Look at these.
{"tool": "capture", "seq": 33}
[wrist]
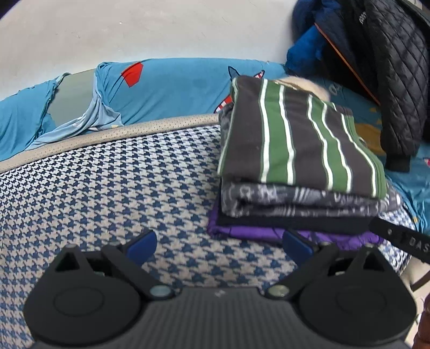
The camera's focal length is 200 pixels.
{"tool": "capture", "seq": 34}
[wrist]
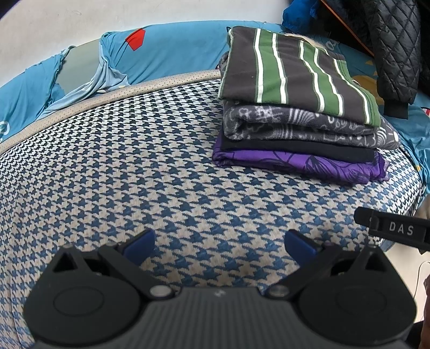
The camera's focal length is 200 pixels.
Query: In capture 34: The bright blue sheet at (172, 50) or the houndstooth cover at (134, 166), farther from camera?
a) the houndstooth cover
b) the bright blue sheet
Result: b) the bright blue sheet
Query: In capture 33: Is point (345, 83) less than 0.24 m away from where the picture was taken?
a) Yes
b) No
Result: b) No
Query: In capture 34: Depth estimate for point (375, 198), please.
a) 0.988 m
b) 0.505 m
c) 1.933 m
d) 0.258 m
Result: d) 0.258 m
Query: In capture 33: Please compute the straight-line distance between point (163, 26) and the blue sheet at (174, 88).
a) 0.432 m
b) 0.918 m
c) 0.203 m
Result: c) 0.203 m
